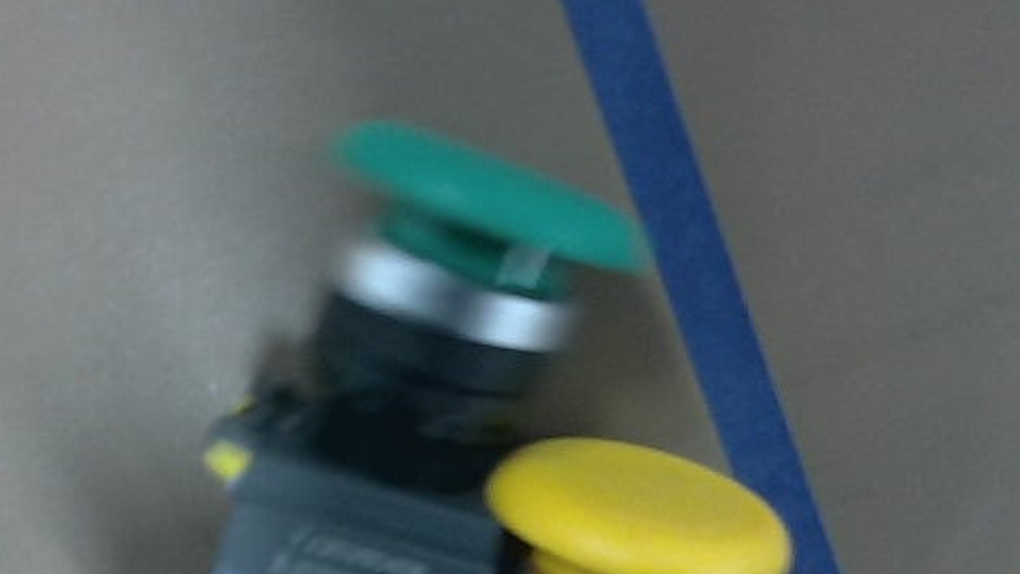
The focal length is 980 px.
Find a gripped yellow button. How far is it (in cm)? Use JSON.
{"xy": [636, 530], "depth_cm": 12.8}
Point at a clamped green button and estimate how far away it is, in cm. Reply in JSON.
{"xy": [504, 226], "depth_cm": 12.9}
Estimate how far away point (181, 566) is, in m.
0.167
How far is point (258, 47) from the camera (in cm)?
14.7
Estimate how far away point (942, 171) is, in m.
0.154
